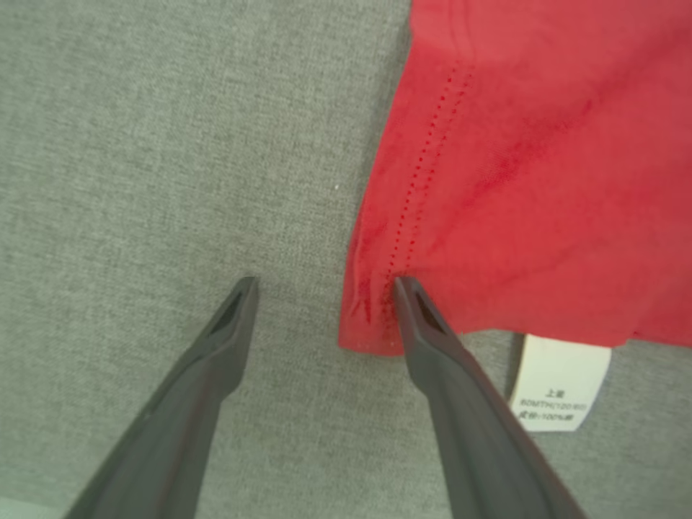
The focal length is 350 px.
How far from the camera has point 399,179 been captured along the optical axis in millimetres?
101

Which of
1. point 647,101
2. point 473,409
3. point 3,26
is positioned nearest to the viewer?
point 473,409

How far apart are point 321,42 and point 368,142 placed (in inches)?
1.31

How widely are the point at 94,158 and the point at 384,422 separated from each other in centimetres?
11.0

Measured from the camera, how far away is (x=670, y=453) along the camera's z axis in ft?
0.37

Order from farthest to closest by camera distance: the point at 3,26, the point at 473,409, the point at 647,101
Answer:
the point at 647,101 > the point at 3,26 > the point at 473,409

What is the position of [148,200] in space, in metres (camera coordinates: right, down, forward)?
(-0.054, -0.016, 0.092)

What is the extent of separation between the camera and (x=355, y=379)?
0.10m

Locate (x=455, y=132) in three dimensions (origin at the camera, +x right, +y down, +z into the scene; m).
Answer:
(0.031, -0.036, 0.101)

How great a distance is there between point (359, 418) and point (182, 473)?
0.05 metres

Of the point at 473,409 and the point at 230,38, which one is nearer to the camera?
the point at 473,409

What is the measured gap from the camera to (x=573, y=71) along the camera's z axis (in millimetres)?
104

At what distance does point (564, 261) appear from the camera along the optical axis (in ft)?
0.35

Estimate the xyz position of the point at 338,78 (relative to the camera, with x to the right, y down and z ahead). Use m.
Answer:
(-0.002, -0.053, 0.101)

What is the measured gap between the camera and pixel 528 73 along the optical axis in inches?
3.96

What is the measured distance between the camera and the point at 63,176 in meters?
0.09

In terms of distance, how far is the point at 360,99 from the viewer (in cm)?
10.1

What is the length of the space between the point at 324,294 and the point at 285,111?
5.3 cm

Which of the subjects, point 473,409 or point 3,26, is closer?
point 473,409

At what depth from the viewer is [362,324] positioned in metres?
0.10

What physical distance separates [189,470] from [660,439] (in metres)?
0.14

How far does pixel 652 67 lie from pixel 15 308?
0.670 feet

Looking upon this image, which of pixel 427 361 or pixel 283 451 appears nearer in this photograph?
pixel 427 361
